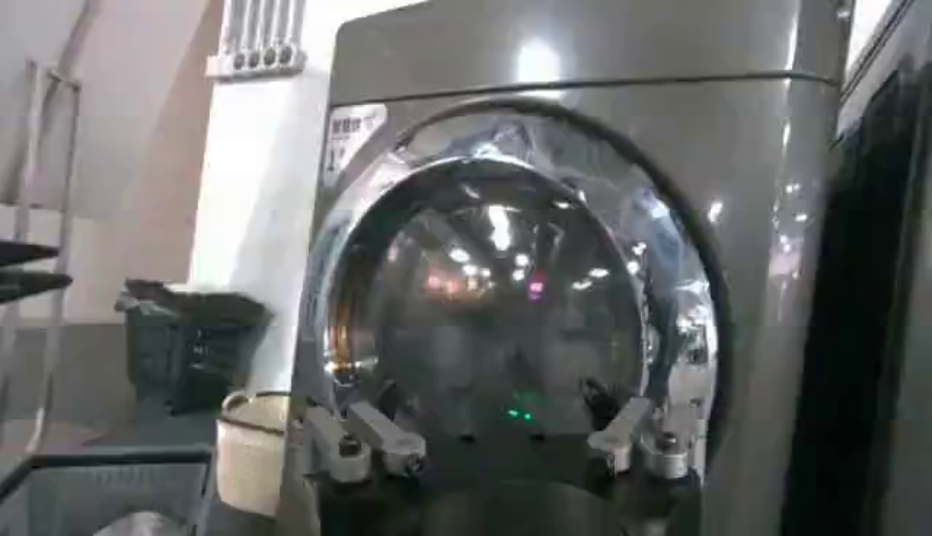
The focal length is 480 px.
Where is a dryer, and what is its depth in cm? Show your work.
Position in the image: (568, 206)
Edge pixels: (311, 244), (810, 290)
Apparent size = √((810 - 311)² + (290 - 244)²) = 501 px
Actual size ≈ 61.1 cm
Distance = focal length · actual size / apparent size = 480 · 61.1 / 501 = 58.5 cm
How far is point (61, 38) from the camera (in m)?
1.256
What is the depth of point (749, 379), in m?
0.465
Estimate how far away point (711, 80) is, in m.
0.494
